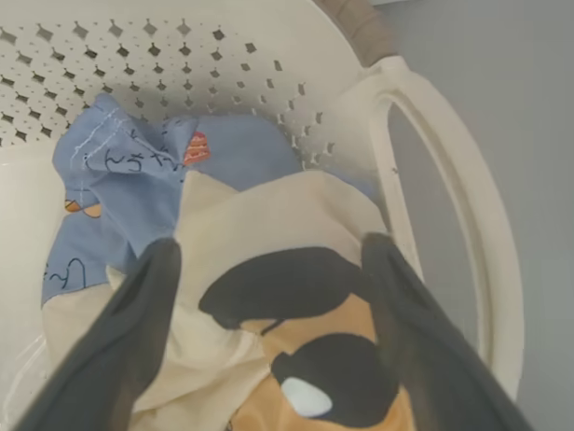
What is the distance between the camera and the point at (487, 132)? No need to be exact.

Approximately 272 millimeters

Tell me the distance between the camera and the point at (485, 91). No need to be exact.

Approximately 273 millimeters

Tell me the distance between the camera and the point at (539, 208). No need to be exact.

Approximately 275 millimeters

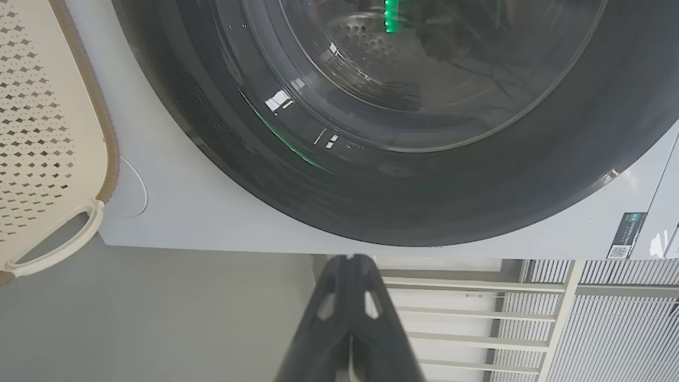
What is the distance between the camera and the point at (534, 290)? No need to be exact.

Approximately 1480 millimeters

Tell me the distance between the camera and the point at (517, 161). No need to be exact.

Approximately 328 millimeters

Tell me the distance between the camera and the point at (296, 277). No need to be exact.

Approximately 1314 millimeters

